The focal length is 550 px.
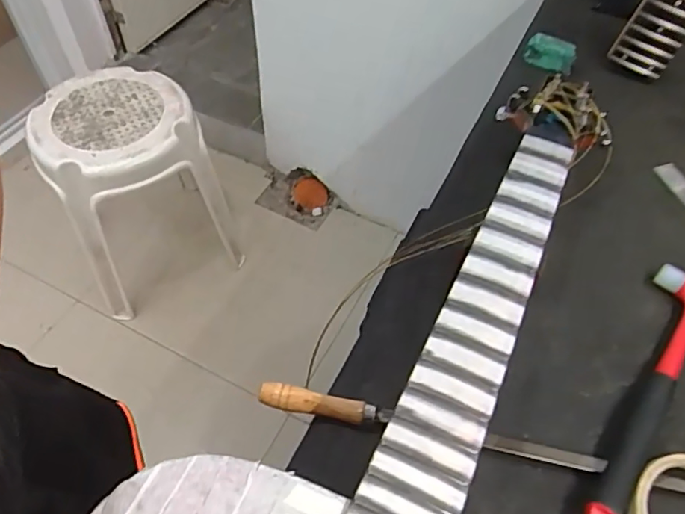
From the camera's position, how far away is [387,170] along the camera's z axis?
1428mm

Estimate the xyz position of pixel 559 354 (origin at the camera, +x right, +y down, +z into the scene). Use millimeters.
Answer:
(193, 87, 491)

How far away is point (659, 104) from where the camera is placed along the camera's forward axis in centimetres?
67.8

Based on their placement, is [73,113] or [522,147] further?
[73,113]

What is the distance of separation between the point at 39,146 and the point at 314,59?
2.027 feet

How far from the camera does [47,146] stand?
1.060m

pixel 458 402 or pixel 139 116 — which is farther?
pixel 139 116

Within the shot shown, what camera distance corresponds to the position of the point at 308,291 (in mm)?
1427

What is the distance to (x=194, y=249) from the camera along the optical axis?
60.09 inches

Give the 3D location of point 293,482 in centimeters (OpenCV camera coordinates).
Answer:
(-2.7, 12.5, 30.7)

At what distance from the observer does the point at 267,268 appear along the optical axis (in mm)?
1480

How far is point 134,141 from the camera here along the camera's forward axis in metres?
1.088

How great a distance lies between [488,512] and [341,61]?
1060 mm

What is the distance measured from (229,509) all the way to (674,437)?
0.360m

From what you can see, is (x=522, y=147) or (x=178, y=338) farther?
(x=178, y=338)

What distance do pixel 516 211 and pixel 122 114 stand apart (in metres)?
0.954

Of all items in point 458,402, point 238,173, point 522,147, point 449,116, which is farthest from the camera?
point 238,173

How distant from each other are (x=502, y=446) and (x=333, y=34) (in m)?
1.012

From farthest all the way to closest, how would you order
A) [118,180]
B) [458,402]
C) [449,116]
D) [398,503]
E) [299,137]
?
[299,137] > [449,116] > [118,180] > [458,402] > [398,503]

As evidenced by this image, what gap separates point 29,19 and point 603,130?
67.29 inches

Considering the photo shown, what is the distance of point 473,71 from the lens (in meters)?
1.135

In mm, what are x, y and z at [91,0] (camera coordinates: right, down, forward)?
(-729, -746, 1602)

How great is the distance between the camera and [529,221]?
0.425 metres
